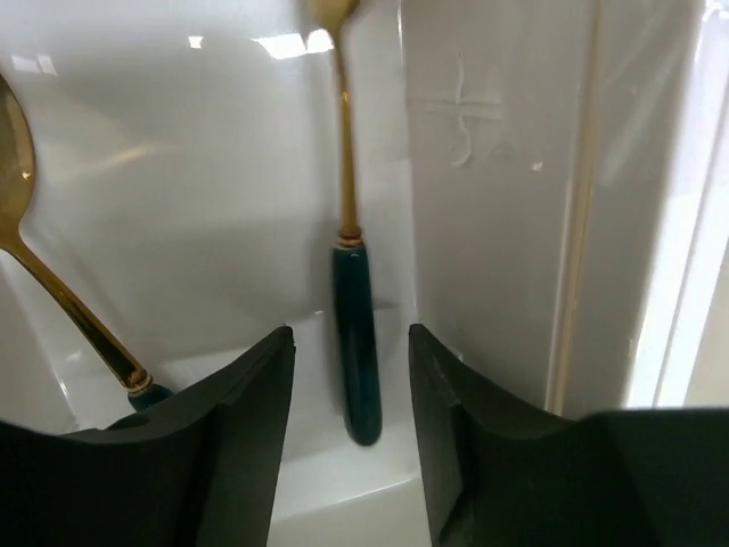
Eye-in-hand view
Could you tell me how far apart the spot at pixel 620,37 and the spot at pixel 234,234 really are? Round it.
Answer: About 0.11 meters
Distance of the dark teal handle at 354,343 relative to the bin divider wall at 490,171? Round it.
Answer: About 0.08 meters
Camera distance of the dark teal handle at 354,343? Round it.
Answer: About 0.15 meters
